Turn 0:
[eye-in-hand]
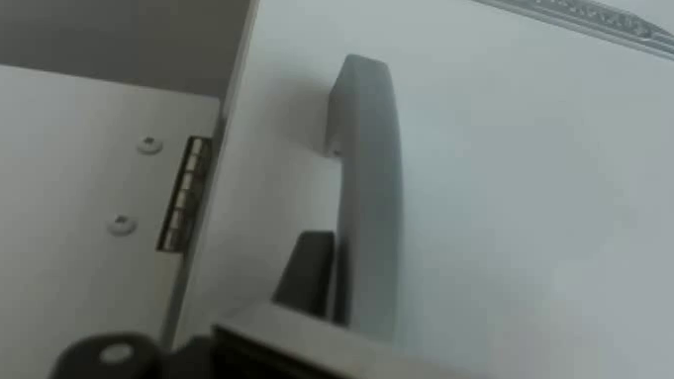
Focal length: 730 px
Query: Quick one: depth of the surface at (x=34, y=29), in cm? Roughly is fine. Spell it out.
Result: Thirty-seven centimetres.
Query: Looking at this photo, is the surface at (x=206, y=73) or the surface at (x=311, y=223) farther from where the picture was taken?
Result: The surface at (x=206, y=73).
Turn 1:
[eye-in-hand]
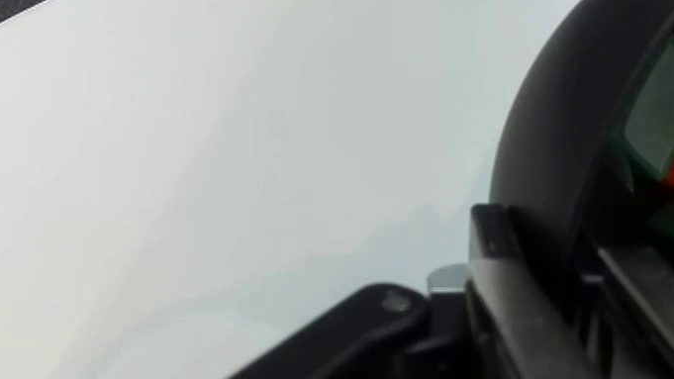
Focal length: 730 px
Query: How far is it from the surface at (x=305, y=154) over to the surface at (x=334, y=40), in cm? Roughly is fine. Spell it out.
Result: Five centimetres.
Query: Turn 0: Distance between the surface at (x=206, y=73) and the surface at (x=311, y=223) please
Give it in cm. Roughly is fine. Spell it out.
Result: Twenty-two centimetres.
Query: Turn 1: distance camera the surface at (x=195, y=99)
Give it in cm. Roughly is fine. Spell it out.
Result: Thirty-two centimetres.
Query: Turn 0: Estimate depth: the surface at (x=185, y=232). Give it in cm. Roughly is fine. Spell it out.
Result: Twenty-two centimetres.
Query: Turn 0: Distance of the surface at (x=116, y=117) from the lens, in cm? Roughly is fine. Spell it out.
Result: Twenty-four centimetres.
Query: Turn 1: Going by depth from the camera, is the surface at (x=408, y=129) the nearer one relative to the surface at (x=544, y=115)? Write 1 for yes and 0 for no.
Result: 0
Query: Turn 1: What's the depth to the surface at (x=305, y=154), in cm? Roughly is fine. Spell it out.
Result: Thirty-three centimetres.
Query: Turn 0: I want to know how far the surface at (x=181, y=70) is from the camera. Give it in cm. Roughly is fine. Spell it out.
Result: Thirty-eight centimetres.
